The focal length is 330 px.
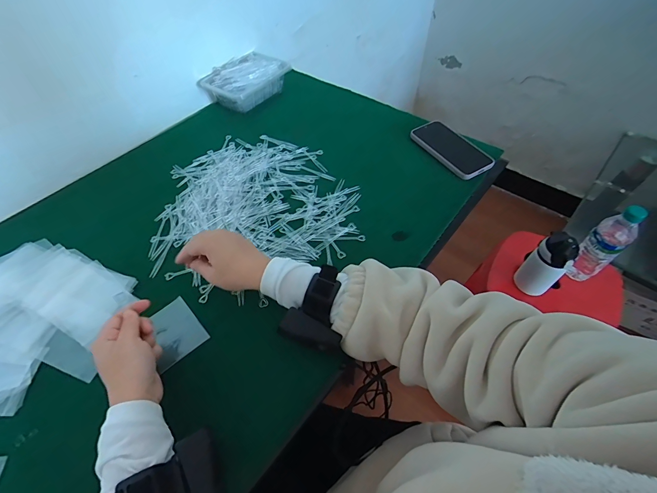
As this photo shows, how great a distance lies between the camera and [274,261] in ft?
1.357

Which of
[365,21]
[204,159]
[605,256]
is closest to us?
[204,159]

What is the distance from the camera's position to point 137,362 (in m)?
0.340

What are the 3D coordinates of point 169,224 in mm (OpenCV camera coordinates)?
(-264, -36, 541)

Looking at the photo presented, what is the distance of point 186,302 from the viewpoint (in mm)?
454

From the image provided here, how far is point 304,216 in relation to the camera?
1.770 feet

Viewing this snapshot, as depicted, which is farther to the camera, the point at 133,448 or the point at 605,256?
the point at 605,256

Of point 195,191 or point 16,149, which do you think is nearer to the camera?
point 195,191

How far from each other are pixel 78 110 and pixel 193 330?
0.569m

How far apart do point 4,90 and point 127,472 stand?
730 millimetres

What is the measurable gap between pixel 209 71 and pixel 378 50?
0.672 m

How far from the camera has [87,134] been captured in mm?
687

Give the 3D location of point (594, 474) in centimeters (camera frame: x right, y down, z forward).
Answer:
(11.9, 10.2, 14.6)

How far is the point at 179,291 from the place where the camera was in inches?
18.26

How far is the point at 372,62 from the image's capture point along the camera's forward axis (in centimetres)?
116.9

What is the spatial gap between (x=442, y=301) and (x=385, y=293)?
62 mm

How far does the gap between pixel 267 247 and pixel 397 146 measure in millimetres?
329

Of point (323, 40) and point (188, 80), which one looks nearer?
point (188, 80)

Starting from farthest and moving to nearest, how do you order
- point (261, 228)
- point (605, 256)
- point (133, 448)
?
1. point (605, 256)
2. point (261, 228)
3. point (133, 448)

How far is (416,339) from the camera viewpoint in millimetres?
355

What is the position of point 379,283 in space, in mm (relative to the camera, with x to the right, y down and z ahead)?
(59, 43, 380)

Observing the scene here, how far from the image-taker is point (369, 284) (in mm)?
378

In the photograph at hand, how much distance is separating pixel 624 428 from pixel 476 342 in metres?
0.120
